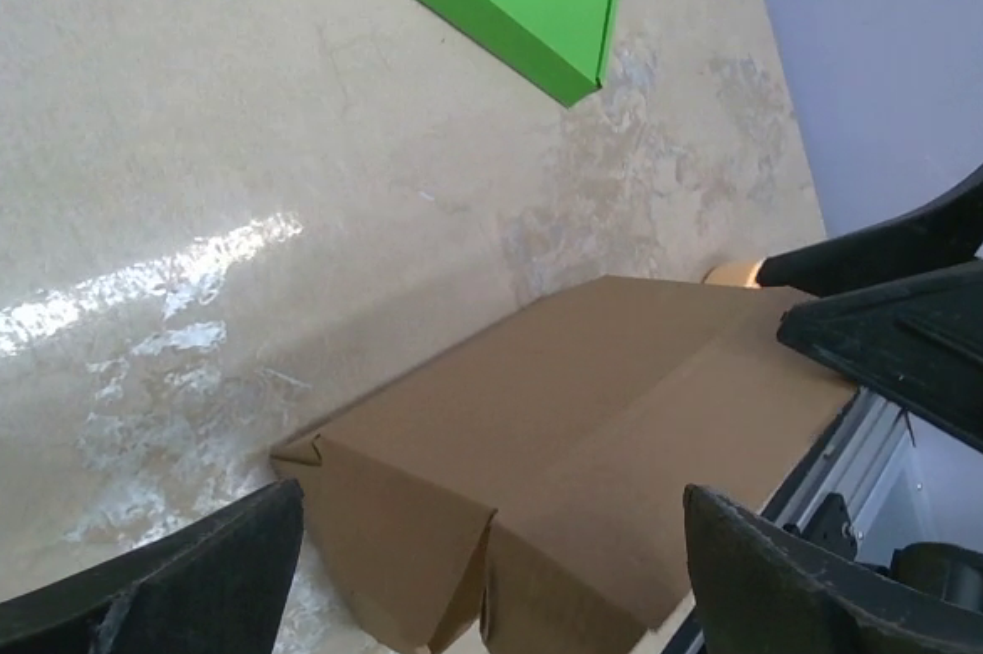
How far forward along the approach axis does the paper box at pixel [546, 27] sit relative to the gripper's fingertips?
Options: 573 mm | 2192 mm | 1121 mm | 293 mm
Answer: 293 mm
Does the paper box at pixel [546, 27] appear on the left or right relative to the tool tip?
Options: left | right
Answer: right
